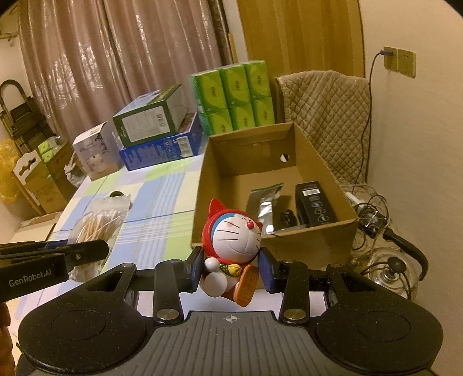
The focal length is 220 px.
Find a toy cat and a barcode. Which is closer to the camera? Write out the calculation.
Toy cat: at (230, 238), depth ≈ 12.9 cm
Barcode: at (184, 144), depth ≈ 68.1 cm
Compare the depths: 12.9 < 68.1
Closer to the camera: toy cat
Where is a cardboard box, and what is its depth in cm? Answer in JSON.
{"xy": [155, 115], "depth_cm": 61.1}
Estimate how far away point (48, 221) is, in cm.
109.8
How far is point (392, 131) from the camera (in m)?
0.631
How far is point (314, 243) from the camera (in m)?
0.251
